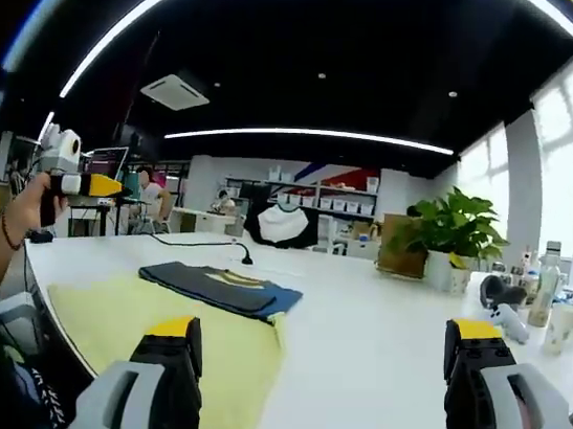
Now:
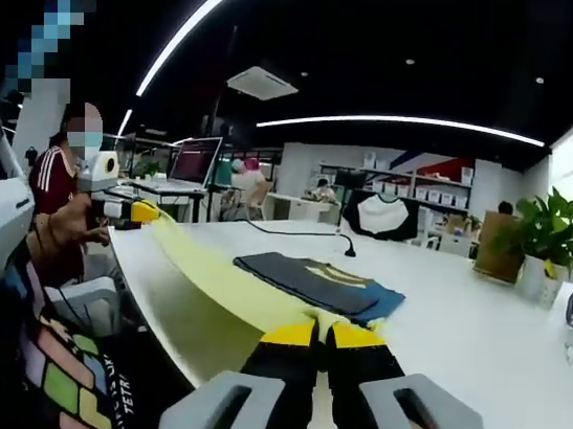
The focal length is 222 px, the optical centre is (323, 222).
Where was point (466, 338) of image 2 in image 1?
[367, 328]
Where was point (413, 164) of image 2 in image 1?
[318, 176]
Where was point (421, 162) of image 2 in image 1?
[326, 173]
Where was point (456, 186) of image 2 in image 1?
[361, 195]
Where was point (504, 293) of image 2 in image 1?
[410, 287]
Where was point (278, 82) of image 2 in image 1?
[191, 92]
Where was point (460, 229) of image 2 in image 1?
[366, 235]
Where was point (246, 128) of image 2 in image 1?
[156, 139]
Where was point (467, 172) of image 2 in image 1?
[373, 181]
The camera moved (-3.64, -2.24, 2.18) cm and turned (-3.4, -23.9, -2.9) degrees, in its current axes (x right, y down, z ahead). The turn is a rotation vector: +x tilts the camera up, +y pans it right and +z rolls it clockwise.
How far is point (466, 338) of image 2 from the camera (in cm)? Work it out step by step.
Same point in image 1: (367, 328)
Lens distortion: too large to triangulate
Estimated depth ≈ 26.7 cm
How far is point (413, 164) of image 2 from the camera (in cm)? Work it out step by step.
Same point in image 1: (318, 176)
Lens distortion: too large to triangulate
Estimated depth ≈ 508.3 cm
